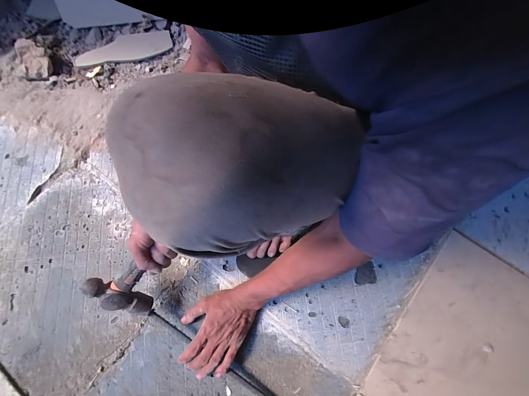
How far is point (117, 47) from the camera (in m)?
0.73
